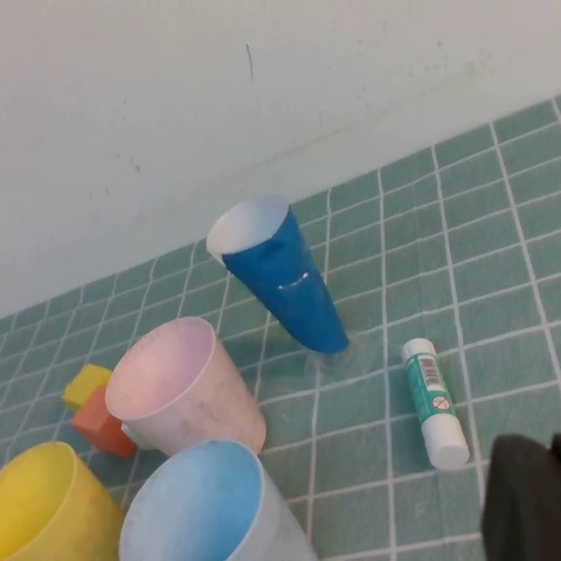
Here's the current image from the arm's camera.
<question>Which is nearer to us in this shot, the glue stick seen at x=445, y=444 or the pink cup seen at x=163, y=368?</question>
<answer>the glue stick</answer>
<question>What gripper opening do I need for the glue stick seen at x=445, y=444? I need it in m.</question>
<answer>about 0.019 metres</answer>
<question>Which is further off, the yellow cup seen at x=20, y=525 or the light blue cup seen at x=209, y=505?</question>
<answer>the yellow cup</answer>
